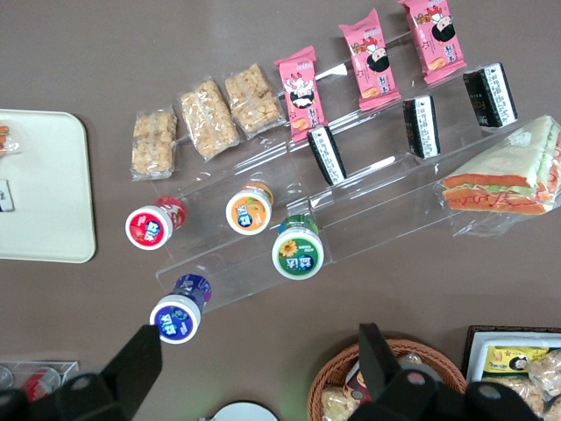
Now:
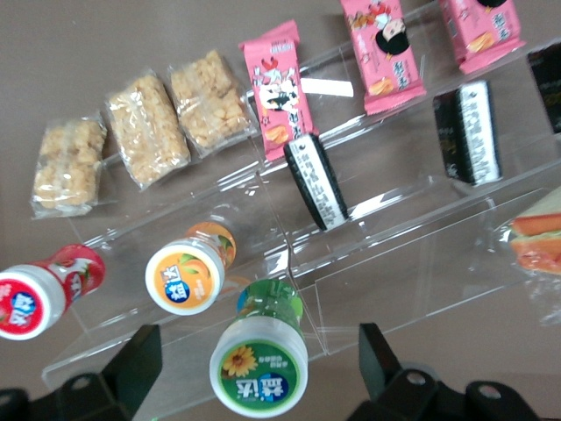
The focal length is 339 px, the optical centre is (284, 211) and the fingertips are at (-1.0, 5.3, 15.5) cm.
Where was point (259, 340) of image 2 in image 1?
[299, 237]
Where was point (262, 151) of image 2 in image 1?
[289, 135]
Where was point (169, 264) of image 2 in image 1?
[240, 204]
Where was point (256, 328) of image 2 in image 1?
[297, 231]
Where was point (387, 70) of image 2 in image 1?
[374, 82]
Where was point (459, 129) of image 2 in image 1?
[414, 124]
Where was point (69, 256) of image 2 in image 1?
[167, 203]
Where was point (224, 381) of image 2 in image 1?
[280, 259]
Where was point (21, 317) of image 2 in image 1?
[151, 236]
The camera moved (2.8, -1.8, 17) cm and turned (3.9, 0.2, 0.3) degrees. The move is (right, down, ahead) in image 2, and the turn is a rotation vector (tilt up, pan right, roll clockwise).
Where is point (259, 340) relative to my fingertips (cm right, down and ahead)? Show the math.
Same point in image 1: (299, 237)
Lens distortion: small
Without the rotation = (299, 237) rotated by (-3.9, -0.2, -0.3) degrees = (298, 260)
Parallax in y = 260 - 340 = -80 px
Pixels from centre = 260 - 211 = 49 px
Depth = (focal length * move down - pixels from centre * move ahead) / parallax = (339 * (-1.8) - 49 * 17) / (-80) = (-610.2 - 833) / (-80) = -1443.2 / (-80) = 18.0 cm
Right of the camera = (x - centre x) * depth / focal length = (259 - 284) * 18.0 / 339 = -1.3 cm
Down from the camera = (y - centre y) * depth / focal length = (340 - 211) * 18.0 / 339 = 6.8 cm
Offset = (right, down, depth) - fingertips = (-1.3, 6.8, 18.0) - (-1.0, 5.3, 15.5) = (-0.3, 1.5, 2.5) cm
Between the fingers? no
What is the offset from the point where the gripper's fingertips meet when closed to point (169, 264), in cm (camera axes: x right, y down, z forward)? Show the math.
Same point in image 1: (240, 204)
Lens distortion: small
Without the rotation = (240, 204) rotated by (-3.9, -0.2, -0.3) degrees = (239, 227)
Parallax in x = 239 - 169 = 70 px
Pixels from centre = 239 - 284 = -45 px
Depth = (focal length * move right - pixels from centre * move ahead) / parallax = (339 * 2.8 - (-45) * 17) / 70 = (949.2 - (-765)) / 70 = 1714.2 / 70 = 24.5 cm
Right of the camera = (x - centre x) * depth / focal length = (169 - 284) * 24.5 / 339 = -8.3 cm
Down from the camera = (y - centre y) * depth / focal length = (264 - 211) * 24.5 / 339 = 3.8 cm
Offset = (right, down, depth) - fingertips = (-8.3, 3.8, 24.5) - (-1.0, 5.3, 15.5) = (-7.3, -1.5, 9.0) cm
Between the fingers? no
